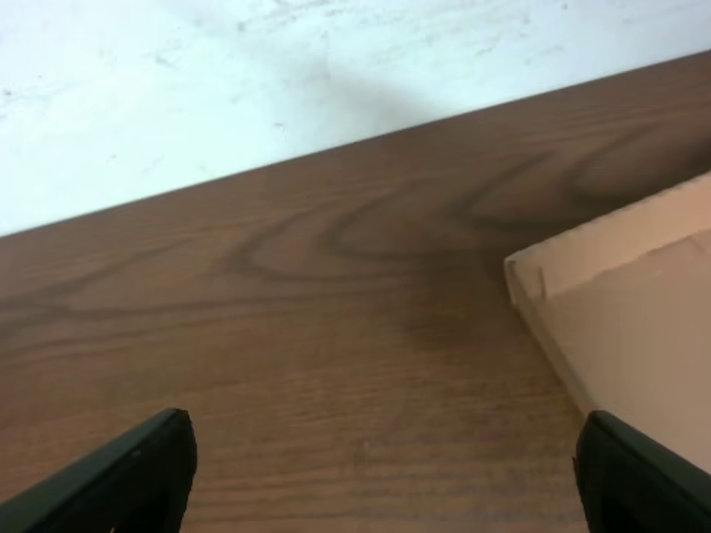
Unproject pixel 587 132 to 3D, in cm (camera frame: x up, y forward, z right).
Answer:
(11.5, 40.0, 19.8)

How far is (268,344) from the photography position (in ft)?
1.28

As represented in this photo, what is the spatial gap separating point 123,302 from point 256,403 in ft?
0.56

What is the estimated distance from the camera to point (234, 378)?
386 mm

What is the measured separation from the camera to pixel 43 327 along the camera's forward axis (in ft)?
1.51

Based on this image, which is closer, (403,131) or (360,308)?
(360,308)

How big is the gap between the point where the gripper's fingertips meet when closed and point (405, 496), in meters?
0.25

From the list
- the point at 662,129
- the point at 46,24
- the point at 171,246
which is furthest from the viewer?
the point at 171,246

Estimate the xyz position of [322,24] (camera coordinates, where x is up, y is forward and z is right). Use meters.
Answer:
(0.178, 0.354, -0.024)

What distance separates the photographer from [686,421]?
0.29 metres

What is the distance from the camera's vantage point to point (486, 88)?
16.58 inches

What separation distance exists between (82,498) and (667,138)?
0.45 m

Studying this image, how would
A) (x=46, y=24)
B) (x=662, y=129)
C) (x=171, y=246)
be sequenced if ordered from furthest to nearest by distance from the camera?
(x=171, y=246) > (x=662, y=129) > (x=46, y=24)

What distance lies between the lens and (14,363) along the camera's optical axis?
1.475ft

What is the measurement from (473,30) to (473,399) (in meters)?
0.28

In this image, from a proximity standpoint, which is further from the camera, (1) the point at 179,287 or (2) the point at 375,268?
(1) the point at 179,287

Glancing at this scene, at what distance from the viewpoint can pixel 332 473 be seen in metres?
0.33

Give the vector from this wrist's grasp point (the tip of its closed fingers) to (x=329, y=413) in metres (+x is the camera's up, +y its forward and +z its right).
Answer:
(-0.074, 0.258, -0.023)

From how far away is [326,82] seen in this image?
399 mm

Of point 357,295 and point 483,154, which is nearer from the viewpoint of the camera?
point 357,295

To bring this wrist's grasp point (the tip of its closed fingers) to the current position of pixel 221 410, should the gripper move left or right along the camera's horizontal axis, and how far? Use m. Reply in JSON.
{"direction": "left", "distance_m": 0.107}

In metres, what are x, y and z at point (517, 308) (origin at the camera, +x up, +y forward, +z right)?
(-0.031, 0.349, 0.120)

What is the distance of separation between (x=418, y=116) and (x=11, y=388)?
1.437ft

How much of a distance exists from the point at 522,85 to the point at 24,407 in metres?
0.52

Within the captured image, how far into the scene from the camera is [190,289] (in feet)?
1.43

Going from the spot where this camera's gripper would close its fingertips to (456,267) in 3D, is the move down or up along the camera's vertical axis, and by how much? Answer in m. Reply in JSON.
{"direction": "up", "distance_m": 0.033}

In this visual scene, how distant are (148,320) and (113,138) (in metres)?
0.16
